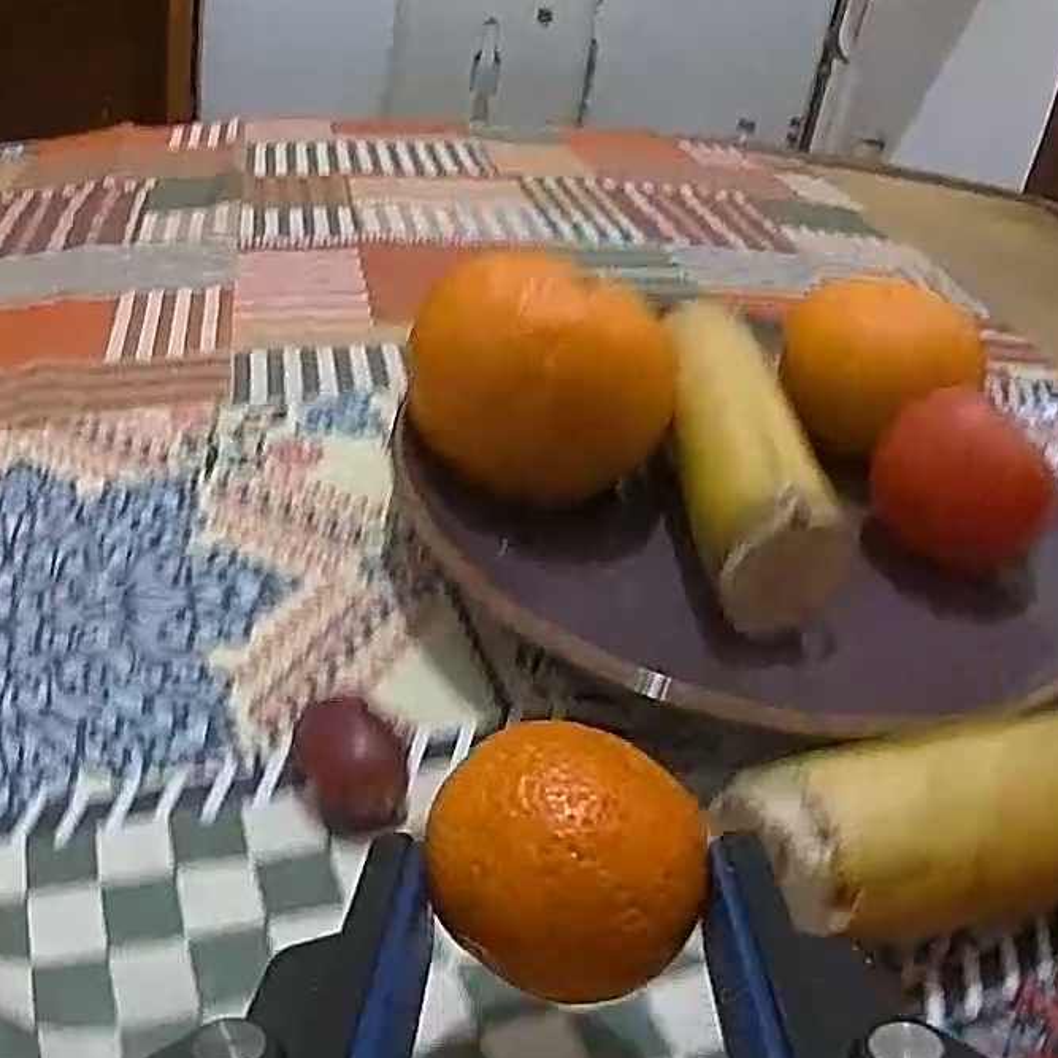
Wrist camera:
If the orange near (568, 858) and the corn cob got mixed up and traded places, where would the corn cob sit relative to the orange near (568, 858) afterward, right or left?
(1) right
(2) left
2
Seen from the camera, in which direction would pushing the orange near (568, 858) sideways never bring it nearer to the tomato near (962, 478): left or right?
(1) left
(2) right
1
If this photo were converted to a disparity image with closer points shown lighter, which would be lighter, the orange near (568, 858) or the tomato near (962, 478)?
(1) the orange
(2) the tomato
1
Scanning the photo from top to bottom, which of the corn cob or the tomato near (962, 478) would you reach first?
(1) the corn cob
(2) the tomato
2
